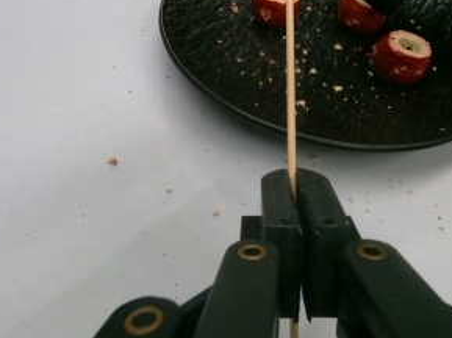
Operator: With respect to the picture, does the black plate @ (363, 113) head down or up to reach the cored red fruit @ (401, 55)?
[A] down
[B] up
Robot: B
Operator: Do you think the cored red fruit @ (401, 55) is too wide for the gripper fingers if they open to 5.5 centimeters?
[A] Yes
[B] No
Robot: B
Operator: To be horizontally centred in the wrist-camera photo, does the cored red fruit @ (401, 55) need to move right or left?
[A] left
[B] right
Robot: A
Operator: pick left or right: which way must the black plate @ (363, 113) move to be horizontally centred in the image?
[A] left
[B] right
Robot: A
